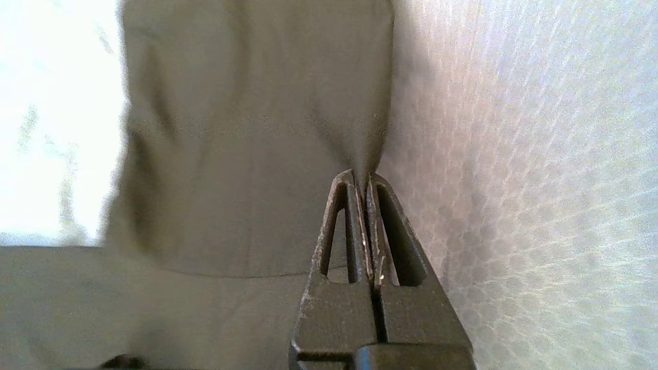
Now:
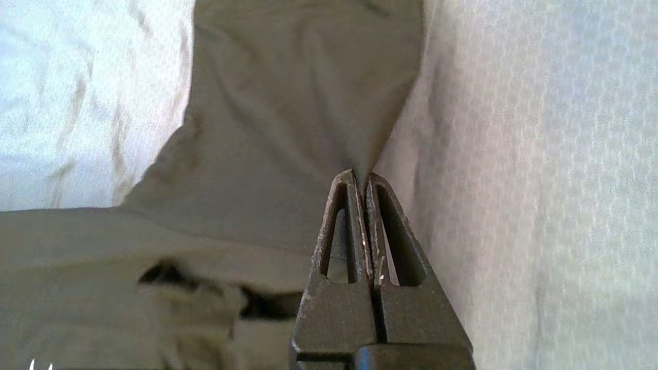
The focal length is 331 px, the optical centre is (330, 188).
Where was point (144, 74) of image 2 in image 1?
[102, 100]
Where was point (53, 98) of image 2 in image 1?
out of view
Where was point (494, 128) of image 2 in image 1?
[558, 208]
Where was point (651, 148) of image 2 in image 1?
out of view
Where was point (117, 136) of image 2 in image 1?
[67, 176]
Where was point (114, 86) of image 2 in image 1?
[69, 113]
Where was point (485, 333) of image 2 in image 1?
out of view
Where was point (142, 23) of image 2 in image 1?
[104, 39]
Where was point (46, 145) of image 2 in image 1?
out of view
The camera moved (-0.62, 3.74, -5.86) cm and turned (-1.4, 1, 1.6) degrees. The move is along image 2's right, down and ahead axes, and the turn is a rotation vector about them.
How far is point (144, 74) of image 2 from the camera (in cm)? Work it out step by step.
In image 1: (102, 100)
Lens distortion: small
Corrected for the turn = (102, 100) rotated by (1.4, -1, -1.6) degrees = (89, 97)
Disparity in x = 89 - 144 = -55 px
Pixels from centre = 89 - 330 = -241 px
Depth = (focal length * move right - pixels from centre * move ahead) / disparity = (331 * (-0.62) - (-241) * (-5.86)) / (-55) = (-205.22 - 1412.26) / (-55) = -1617.48 / (-55) = 29.4 cm
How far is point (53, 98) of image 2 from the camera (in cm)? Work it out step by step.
In image 1: out of view, so can't triangulate
Estimated depth ~ 33.0 cm
